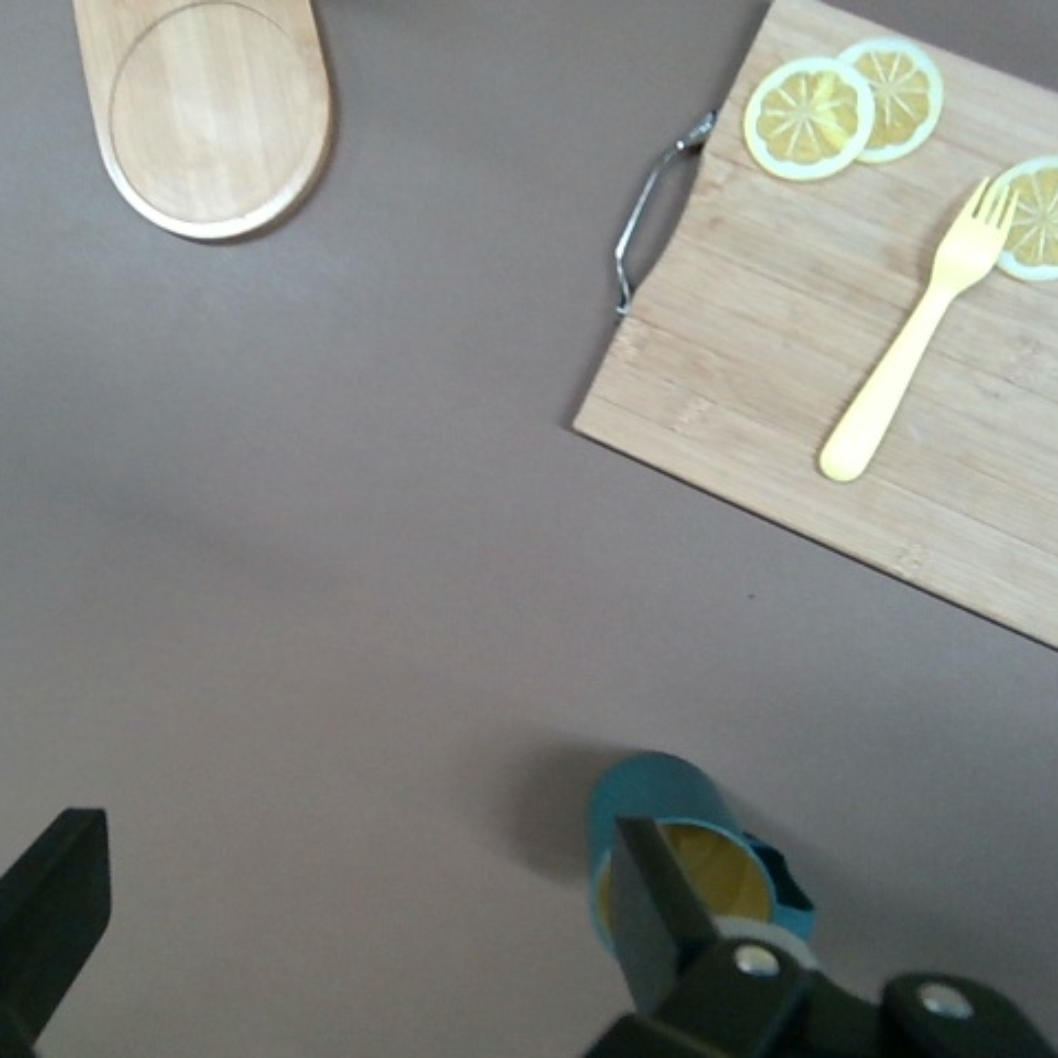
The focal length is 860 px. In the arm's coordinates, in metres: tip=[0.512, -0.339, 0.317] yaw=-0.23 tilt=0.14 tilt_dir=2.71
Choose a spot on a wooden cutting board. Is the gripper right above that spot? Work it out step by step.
Wooden cutting board: pixel (783, 287)
Going straight down, the gripper lands at: (478, 613)
Error right in the image ~ 0.159 m
Error up in the image ~ 0.170 m
Image right, in the arm's axes = (cos(yaw), sin(yaw)) = (cos(-0.23), sin(-0.23)) = (0.974, -0.228)
Image up, in the arm's axes = (-sin(yaw), cos(yaw)) = (0.228, 0.974)
Move = error right * image right + error up * image up = 0.159 * (0.974, -0.228) + 0.170 * (0.228, 0.974) = (0.194, 0.129) m
New position = tip + move = (0.512, -0.339) + (0.194, 0.129) = (0.706, -0.210) m
Distance to move = sqrt(0.194**2 + 0.129**2) = 0.233 m
Lined up (within 0.02 m)? 0.233 >= 0.02, so no
